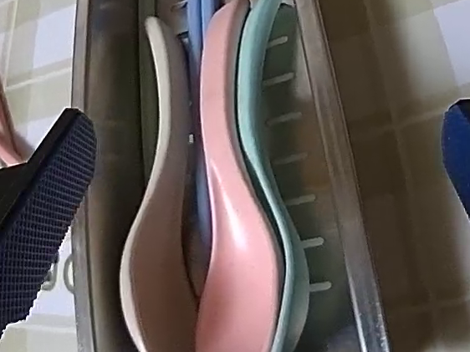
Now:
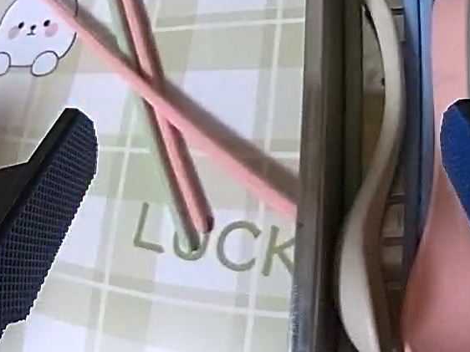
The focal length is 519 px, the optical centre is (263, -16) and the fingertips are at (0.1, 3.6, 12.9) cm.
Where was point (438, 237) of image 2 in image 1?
[223, 255]
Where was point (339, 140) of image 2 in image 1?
[137, 170]
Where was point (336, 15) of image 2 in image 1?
[131, 49]
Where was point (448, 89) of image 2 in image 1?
[210, 106]
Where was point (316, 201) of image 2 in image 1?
[87, 229]
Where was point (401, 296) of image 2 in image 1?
[196, 313]
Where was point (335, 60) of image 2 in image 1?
[128, 94]
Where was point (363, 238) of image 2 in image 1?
[132, 262]
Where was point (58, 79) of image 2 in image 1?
out of view
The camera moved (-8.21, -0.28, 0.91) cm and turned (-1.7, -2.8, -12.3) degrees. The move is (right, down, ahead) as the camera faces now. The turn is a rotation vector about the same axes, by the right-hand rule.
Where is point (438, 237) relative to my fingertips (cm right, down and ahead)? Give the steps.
Same point in image 1: (223, 255)
Lens distortion: too large to triangulate
Depth ≈ 14.9 cm
Right of the camera ≈ 5.8 cm
Down from the camera ≈ 8.3 cm
Offset = (right, down, depth) − fingertips = (5.8, 8.3, 14.9) − (0.1, 3.6, 12.9) = (5.7, 4.7, 2.0) cm
Would closing now pinch that exact spot? no
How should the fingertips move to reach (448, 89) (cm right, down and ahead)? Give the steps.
Same point in image 1: (210, 106)
Lens distortion: large, but it mostly cancels out here
Corrected for the turn = (210, 106) rotated by (1.7, 2.8, 12.3) degrees = (213, 78)
Parallax in x = 213 − 448 = -235 px
Pixels from centre = 213 − 263 = -50 px
Depth = (focal length × move right − pixels from centre × move ahead) ÷ parallax = (519 × (-8.21) − (-50) × 0.91) ÷ (-235) = (-4260.99 − (-45.5)) ÷ (-235) = -4215.49 ÷ (-235) = 17.9 cm
Right of the camera ≈ 6.8 cm
Down from the camera ≈ 3.8 cm
Offset = (right, down, depth) − fingertips = (6.8, 3.8, 17.9) − (0.1, 3.6, 12.9) = (6.7, 0.2, 5.0) cm
Would closing now pinch that exact spot? no
